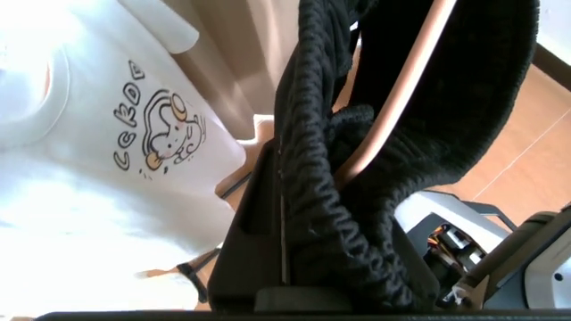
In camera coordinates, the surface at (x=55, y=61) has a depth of 31.2 centimeters.
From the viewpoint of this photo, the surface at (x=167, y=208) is 47.6 centimeters away.
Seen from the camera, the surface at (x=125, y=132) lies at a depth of 42.3 centimeters.
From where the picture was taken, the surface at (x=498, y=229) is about 92.1 centimeters away.
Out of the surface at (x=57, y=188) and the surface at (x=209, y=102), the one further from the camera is the surface at (x=209, y=102).
